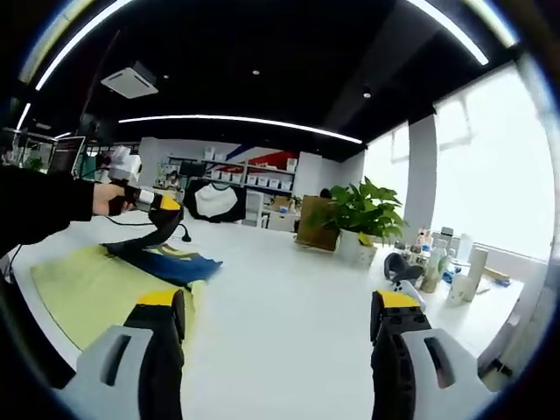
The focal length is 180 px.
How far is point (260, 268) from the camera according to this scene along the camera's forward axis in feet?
1.698

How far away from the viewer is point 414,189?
214.3 cm

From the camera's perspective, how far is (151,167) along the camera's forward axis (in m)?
5.217

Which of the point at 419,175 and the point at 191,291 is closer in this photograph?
the point at 191,291

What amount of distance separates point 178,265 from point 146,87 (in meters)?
3.441

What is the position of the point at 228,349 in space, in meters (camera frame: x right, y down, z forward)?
(-0.065, 0.186, 0.186)

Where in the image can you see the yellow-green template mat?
(87, 297)

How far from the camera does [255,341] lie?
0.214m

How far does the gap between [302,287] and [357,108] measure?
337.7 centimetres

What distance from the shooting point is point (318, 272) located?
0.548 meters

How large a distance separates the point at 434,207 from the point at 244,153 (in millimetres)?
5085

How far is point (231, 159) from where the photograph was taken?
5424mm

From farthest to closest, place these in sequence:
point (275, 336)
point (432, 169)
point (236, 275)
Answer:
point (432, 169) > point (236, 275) > point (275, 336)

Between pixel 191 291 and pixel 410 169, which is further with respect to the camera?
pixel 410 169

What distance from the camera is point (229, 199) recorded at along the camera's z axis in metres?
1.280

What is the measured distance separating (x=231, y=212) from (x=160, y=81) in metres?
3.119

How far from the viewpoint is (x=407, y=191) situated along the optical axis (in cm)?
231.2

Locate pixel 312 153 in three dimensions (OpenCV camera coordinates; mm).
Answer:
(1067, -1721, 5435)
